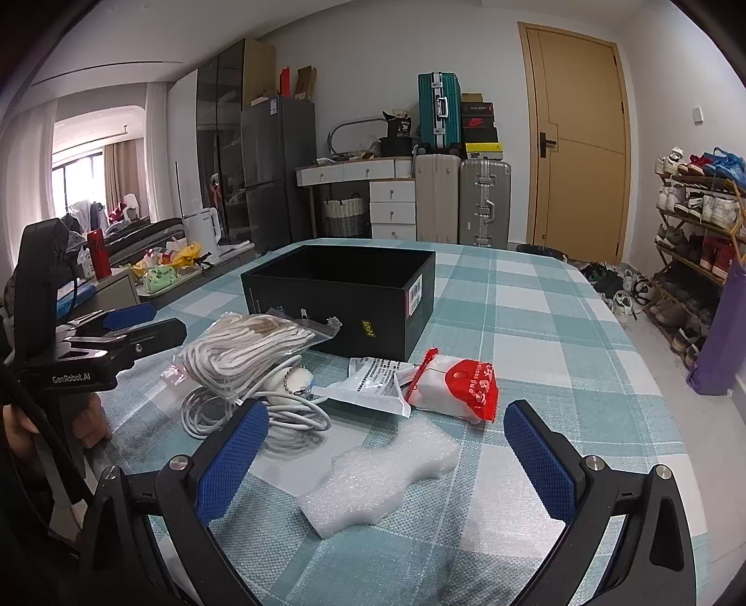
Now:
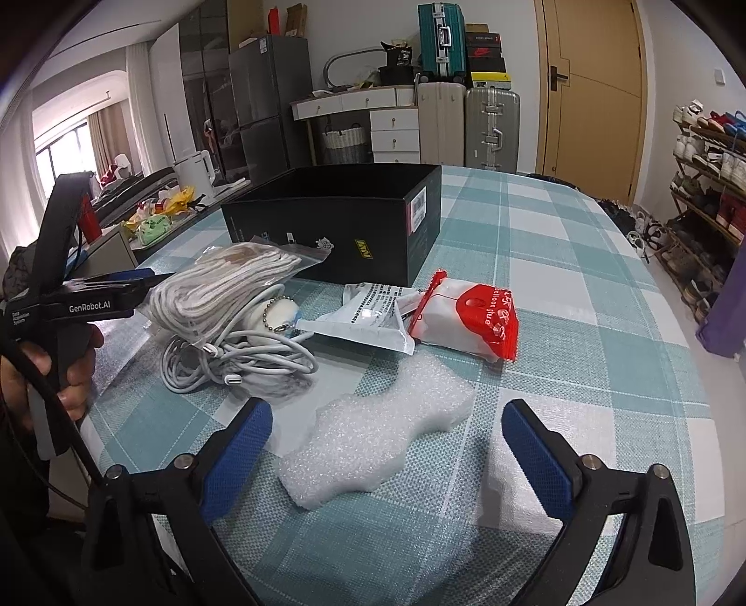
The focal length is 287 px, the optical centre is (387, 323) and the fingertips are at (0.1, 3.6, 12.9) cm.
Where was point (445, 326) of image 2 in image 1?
[436, 394]
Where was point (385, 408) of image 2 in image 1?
[388, 457]
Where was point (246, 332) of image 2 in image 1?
[268, 393]
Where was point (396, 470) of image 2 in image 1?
[396, 507]
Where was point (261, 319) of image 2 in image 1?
[282, 383]
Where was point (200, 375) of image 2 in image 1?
[223, 425]
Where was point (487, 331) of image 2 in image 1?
[471, 398]
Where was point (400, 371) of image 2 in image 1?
[399, 430]
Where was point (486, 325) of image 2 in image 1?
[470, 393]
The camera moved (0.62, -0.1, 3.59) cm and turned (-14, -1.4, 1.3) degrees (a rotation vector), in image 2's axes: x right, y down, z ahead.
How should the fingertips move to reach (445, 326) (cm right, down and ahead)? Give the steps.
Same point in image 1: (436, 394)
Lens distortion: small
With the camera's turn undone = (436, 394) rotated by (14, 1.4, -1.3) degrees = (443, 321)
Disparity in y = 321 - 326 = -5 px, too small to triangulate
Estimated depth ≈ 16.3 cm
Right of the camera = (x - centre x) * depth / focal length = (445 - 387) * 16.3 / 287 = 3.3 cm
Down from the camera = (y - centre y) * depth / focal length = (326 - 323) * 16.3 / 287 = 0.2 cm
Offset = (right, down, depth) - fingertips = (3.3, 0.2, 16.3) - (0.1, 3.6, 12.9) = (3.2, -3.4, 3.4) cm
Between the fingers? no
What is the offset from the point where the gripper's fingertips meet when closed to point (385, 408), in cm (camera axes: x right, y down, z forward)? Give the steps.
Same point in image 1: (388, 457)
Lens distortion: too large to triangulate
Estimated depth ≈ 12.0 cm
Right of the camera = (x - centre x) * depth / focal length = (385 - 387) * 12.0 / 287 = -0.1 cm
Down from the camera = (y - centre y) * depth / focal length = (408 - 323) * 12.0 / 287 = 3.6 cm
Offset = (right, down, depth) - fingertips = (-0.1, 3.6, 12.0) - (0.1, 3.6, 12.9) = (-0.2, 0.0, -0.9) cm
Between the fingers? yes
